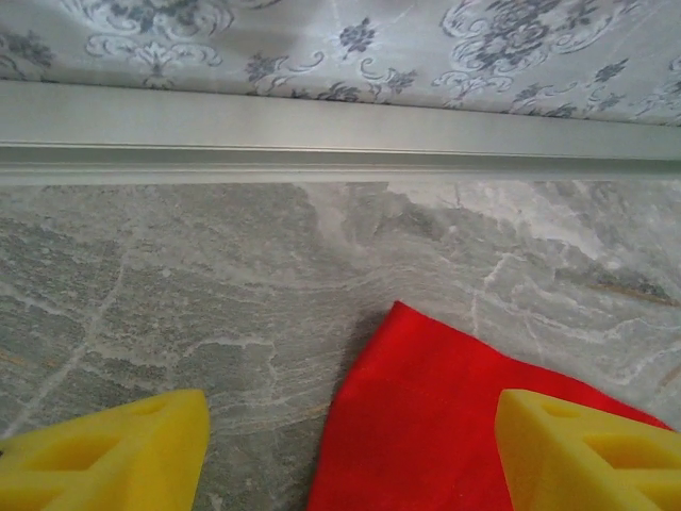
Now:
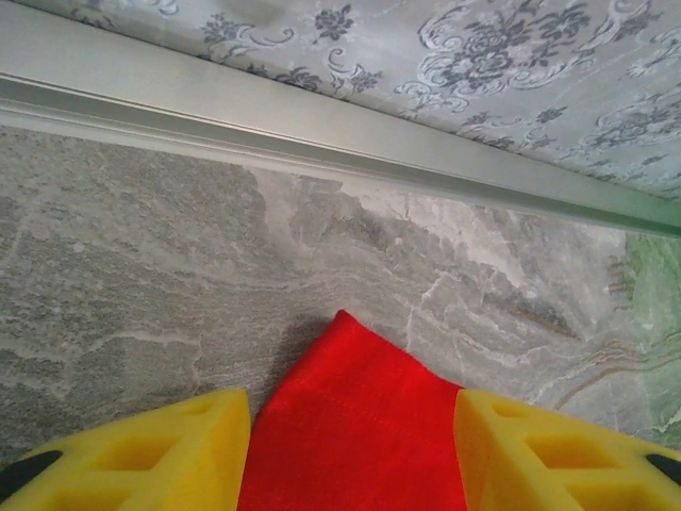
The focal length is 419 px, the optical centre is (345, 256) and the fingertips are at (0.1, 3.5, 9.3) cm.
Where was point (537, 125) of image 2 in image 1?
[598, 85]
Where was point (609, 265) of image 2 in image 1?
out of view
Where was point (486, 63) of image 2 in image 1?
[520, 36]
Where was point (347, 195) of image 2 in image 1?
[394, 193]
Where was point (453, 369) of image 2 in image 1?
[528, 350]
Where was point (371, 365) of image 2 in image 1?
[436, 351]
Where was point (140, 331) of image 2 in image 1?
[222, 337]
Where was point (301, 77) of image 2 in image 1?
[340, 91]
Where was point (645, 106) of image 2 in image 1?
out of view
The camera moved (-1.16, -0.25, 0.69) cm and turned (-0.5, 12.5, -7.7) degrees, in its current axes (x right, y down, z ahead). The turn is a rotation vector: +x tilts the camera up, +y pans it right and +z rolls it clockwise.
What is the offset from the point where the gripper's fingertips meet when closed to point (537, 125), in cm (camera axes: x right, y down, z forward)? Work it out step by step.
Same point in image 1: (598, 85)
Lens distortion: small
With the camera's turn undone = (598, 85) rotated by (0.5, -12.5, 7.7) degrees = (505, 125)
Disparity in x = 505 - 537 = -32 px
Pixels from centre = 505 - 345 = 160 px
Depth = (focal length · move right - pixels from centre · move ahead) / disparity = (419 · (-1.16) - 160 · 0.69) / (-32) = (-486.04 - 110.4) / (-32) = -596.44 / (-32) = 18.6 cm
Right of the camera = (x - centre x) · depth / focal length = (537 - 345) · 18.6 / 419 = 8.5 cm
Down from the camera = (y - centre y) · depth / focal length = (125 - 256) · 18.6 / 419 = -5.8 cm
Offset = (right, down, depth) - fingertips = (8.5, -5.8, 18.6) - (0.1, 3.5, 9.3) = (8.4, -9.3, 9.3) cm
Between the fingers? no
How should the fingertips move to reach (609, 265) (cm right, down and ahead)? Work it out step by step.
Same point in image 1: out of view, so can't triangulate
Depth ≈ 22.4 cm
Right of the camera ≈ 14.3 cm
Down from the camera ≈ 0.5 cm
Offset = (right, down, depth) - fingertips = (14.3, 0.5, 22.4) - (0.1, 3.5, 9.3) = (14.2, -3.0, 13.1) cm
Between the fingers? no
